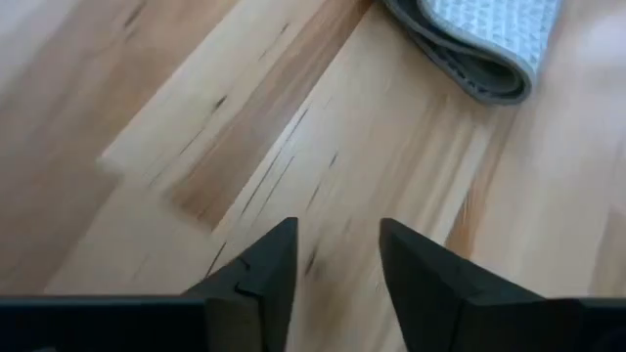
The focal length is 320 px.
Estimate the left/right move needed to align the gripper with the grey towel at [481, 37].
7.3 cm to the right
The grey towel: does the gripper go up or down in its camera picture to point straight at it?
up
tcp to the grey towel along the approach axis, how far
roughly 7.6 cm
